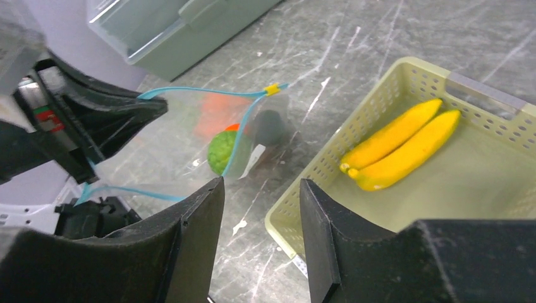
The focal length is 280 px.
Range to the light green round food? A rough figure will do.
0.39 m.
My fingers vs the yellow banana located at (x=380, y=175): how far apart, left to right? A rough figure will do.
0.15 m to the right.
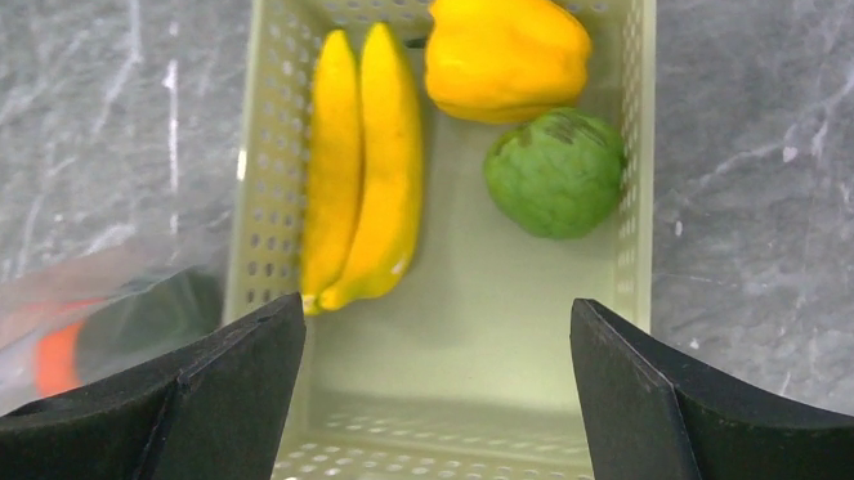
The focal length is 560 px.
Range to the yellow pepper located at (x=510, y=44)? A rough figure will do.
0.29 m.
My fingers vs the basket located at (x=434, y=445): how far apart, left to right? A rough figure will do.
0.01 m to the left.
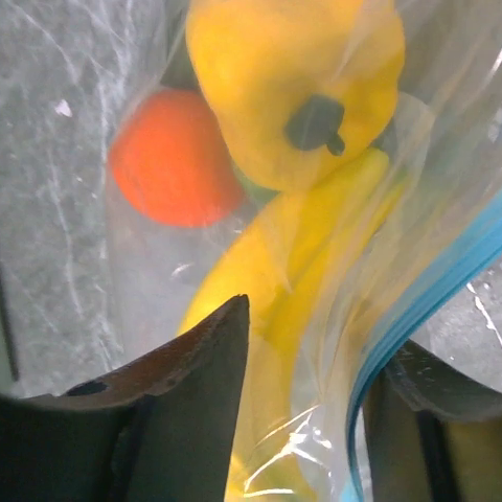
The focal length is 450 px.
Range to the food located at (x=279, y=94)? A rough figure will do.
0.19 m.
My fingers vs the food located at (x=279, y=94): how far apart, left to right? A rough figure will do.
0.01 m to the left.
